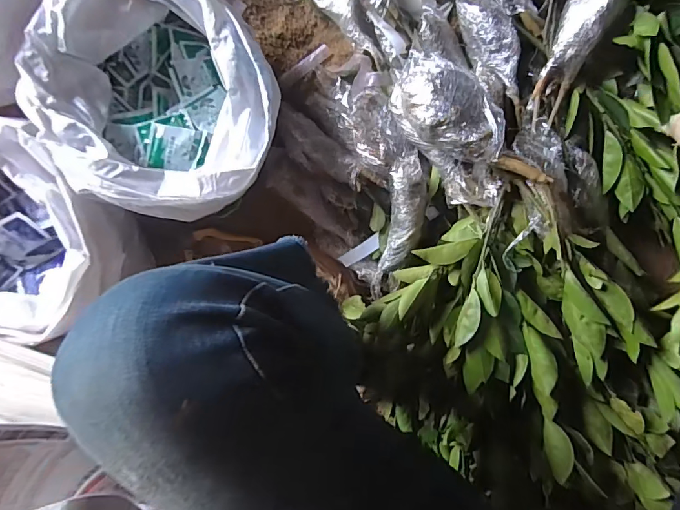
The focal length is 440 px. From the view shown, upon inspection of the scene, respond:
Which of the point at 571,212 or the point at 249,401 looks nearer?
the point at 249,401

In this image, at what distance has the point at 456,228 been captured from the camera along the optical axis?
0.59 meters

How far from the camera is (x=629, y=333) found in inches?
20.31

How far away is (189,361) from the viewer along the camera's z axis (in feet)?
0.91

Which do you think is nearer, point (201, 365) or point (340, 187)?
point (201, 365)

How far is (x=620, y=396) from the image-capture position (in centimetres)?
58.1

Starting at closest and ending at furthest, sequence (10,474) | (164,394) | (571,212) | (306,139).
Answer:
(164,394), (10,474), (571,212), (306,139)

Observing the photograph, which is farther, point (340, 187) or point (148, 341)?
point (340, 187)

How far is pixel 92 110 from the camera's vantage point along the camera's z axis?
584mm

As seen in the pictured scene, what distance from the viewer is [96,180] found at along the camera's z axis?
0.55 meters

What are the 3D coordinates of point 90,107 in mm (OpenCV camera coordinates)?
(-309, -191, 585)

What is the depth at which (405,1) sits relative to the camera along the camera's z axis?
23.60 inches

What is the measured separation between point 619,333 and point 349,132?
44.1 cm

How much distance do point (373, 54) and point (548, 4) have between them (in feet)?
0.83

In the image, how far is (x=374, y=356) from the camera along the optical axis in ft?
1.98

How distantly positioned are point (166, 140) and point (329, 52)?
0.27 m

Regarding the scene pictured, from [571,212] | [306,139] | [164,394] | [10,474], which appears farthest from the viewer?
[306,139]

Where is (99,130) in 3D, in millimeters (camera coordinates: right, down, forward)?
(-296, -161, 583)

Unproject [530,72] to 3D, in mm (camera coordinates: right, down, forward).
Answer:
(268, -256, 557)

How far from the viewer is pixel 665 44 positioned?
46.5cm

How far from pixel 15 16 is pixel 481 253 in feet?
2.15

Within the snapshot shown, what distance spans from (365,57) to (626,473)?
693mm

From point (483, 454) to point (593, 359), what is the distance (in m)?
0.19
